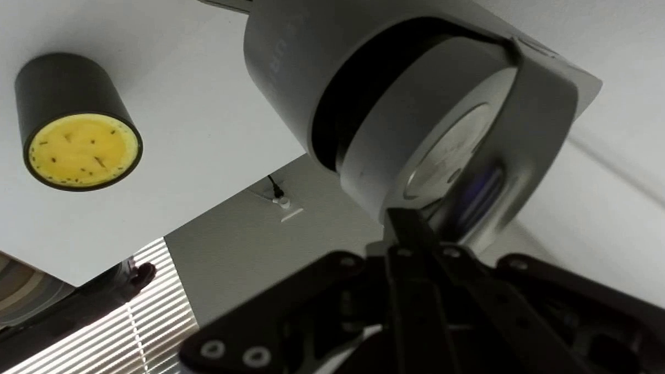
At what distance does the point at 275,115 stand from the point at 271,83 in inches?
14.26

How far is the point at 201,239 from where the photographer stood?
1.125 m

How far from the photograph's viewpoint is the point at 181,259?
1107mm

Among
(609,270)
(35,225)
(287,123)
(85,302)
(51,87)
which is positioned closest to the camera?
(287,123)

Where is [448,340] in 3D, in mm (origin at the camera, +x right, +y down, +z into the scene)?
(23, 31, 80)

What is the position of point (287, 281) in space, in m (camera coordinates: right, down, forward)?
(-0.012, 0.026, 0.111)

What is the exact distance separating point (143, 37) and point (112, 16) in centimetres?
3.4

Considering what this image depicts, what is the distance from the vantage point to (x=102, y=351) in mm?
1051

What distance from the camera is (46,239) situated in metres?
0.531

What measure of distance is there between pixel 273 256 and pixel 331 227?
0.563ft

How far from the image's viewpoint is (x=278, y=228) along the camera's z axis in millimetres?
1113

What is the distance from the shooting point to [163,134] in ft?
1.686

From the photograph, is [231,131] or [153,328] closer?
[231,131]

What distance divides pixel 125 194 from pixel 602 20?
26.63 inches

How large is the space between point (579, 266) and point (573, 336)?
90.1cm

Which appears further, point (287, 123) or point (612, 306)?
point (287, 123)

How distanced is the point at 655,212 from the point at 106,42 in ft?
2.537

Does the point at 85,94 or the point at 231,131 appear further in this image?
the point at 231,131

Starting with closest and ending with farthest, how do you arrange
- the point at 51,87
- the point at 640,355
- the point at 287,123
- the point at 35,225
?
the point at 640,355 → the point at 287,123 → the point at 51,87 → the point at 35,225

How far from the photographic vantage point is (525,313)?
0.091 m

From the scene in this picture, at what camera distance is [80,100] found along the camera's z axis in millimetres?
348

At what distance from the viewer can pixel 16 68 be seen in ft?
1.240

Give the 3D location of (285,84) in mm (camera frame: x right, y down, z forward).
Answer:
(-26, -57, 224)
